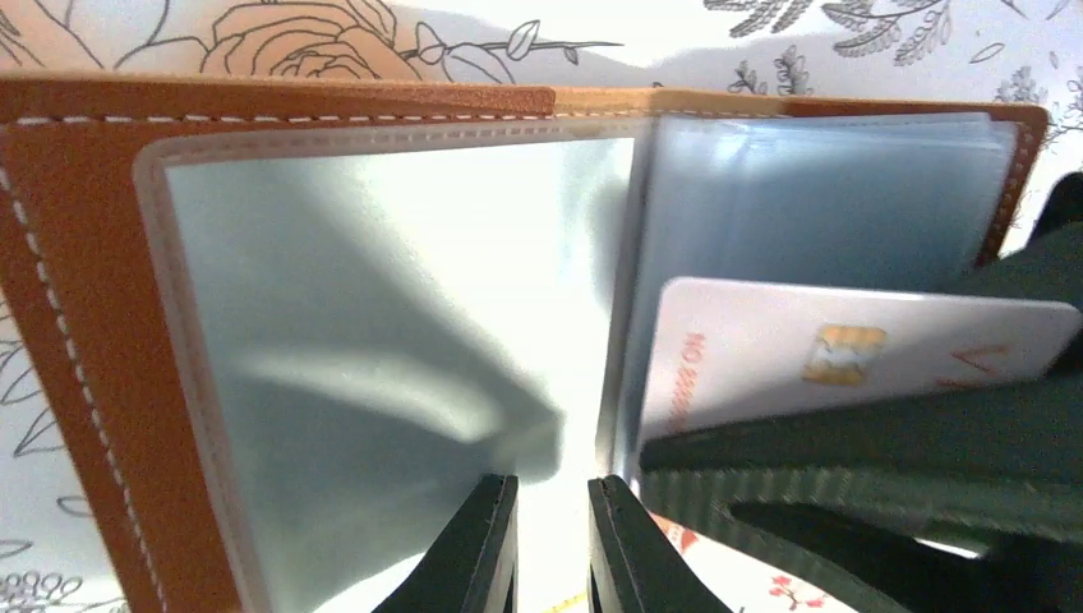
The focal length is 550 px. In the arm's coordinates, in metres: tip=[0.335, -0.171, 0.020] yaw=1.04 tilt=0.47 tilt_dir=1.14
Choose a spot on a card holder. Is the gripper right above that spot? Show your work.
Card holder: pixel (121, 307)
Going straight down, the gripper lands at: (528, 469)
Gap right in the picture: about -0.053 m
Gap up in the picture: about 0.044 m
Picture right, in the arm's axes = (cos(yaw), sin(yaw)) = (cos(1.04), sin(1.04)) = (0.506, 0.862)
Picture up, in the arm's axes = (-sin(yaw), cos(yaw)) = (-0.862, 0.506)
Move = gap right * picture right + gap up * picture up = -0.053 * (0.506, 0.862) + 0.044 * (-0.862, 0.506) = (-0.065, -0.023) m
Goal = tip + move = (0.335, -0.171) + (-0.065, -0.023) = (0.270, -0.194) m
Distance to move = sqrt((-0.065)^2 + (-0.023)^2) = 0.069 m
Lined up (within 0.02 m)? 0.069 >= 0.02, so no
